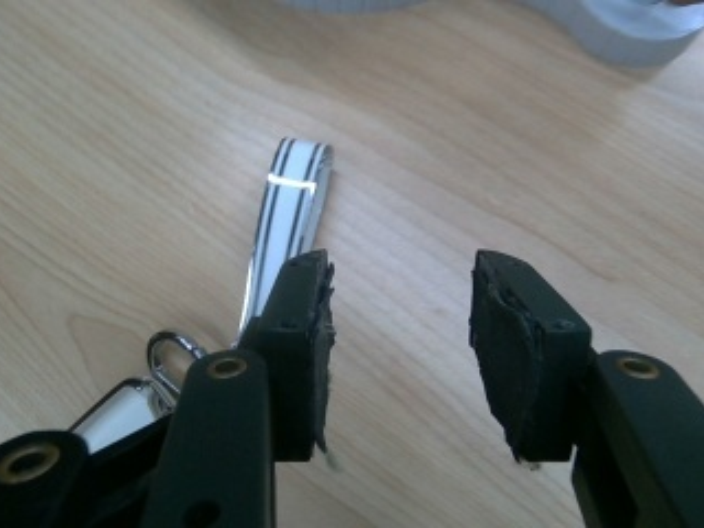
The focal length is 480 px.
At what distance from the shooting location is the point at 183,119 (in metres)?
0.191

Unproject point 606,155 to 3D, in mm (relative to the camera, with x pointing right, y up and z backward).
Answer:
(98, 42, -181)

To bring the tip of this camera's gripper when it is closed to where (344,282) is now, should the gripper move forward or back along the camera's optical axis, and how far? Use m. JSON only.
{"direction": "forward", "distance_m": 0.059}

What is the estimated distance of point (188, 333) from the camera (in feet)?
0.551

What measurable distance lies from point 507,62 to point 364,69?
59 millimetres

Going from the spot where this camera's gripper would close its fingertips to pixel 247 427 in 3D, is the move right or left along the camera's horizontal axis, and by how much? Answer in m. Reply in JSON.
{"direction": "left", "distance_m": 0.025}

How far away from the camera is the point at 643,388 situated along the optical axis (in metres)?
0.063

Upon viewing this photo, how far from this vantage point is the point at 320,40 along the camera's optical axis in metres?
0.199

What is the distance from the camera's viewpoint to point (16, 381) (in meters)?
0.166

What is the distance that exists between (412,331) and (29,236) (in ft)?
0.477

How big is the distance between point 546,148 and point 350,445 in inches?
5.16

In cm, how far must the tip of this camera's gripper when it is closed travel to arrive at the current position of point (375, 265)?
6.0

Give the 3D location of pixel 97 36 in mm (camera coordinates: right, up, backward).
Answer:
(-107, 96, -203)

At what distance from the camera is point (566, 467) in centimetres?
15.2

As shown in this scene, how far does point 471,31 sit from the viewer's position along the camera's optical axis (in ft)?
0.649

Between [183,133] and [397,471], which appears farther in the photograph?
[183,133]

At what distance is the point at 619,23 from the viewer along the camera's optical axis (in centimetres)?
18.1

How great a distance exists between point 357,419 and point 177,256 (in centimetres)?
8.7

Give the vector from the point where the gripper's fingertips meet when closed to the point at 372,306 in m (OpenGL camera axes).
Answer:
(-0.004, -0.009, -0.056)

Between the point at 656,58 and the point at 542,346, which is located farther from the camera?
the point at 656,58

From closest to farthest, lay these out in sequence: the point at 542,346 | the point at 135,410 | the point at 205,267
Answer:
the point at 542,346
the point at 135,410
the point at 205,267

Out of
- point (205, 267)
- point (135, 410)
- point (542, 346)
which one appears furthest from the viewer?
point (205, 267)

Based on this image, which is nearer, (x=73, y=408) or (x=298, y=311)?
(x=298, y=311)

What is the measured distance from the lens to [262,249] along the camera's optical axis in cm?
15.6

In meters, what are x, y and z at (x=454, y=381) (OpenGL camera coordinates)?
(0.035, -0.040, -0.161)

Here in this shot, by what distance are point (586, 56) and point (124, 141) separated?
189mm
